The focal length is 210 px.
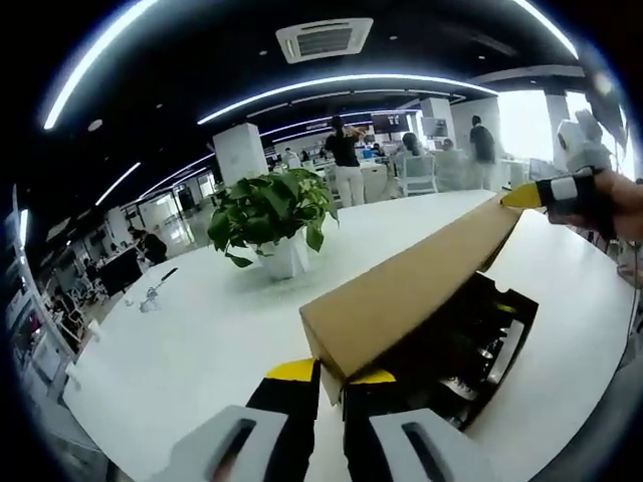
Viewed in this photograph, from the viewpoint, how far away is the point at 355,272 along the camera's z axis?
54.7cm

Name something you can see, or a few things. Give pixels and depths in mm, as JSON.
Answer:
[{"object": "potted green plant", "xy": [271, 216], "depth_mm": 447}, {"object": "brown cardboard lid", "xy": [412, 286], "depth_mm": 100}, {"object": "large white table", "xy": [181, 331], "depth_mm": 457}, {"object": "black shoe box", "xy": [502, 345], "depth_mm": 192}]

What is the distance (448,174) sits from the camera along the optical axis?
2.687m

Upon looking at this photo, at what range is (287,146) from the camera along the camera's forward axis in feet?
16.959

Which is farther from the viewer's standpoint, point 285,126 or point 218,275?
point 285,126

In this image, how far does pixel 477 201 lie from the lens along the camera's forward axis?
83.8 centimetres

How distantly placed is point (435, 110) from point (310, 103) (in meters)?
3.082

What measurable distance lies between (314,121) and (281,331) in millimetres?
5990

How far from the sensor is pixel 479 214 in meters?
0.151

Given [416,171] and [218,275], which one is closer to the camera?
[218,275]

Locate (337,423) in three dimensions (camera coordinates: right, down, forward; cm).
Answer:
(0.8, 22.2, 22.8)

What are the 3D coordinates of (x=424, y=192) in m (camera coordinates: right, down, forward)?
(1.258, -0.928, 2.549)

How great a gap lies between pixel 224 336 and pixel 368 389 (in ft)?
1.479

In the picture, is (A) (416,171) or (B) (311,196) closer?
(B) (311,196)

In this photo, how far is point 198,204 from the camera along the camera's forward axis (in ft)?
15.669

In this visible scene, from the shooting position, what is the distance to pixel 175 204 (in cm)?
461.1

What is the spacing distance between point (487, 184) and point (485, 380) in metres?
3.576

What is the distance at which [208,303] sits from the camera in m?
0.555
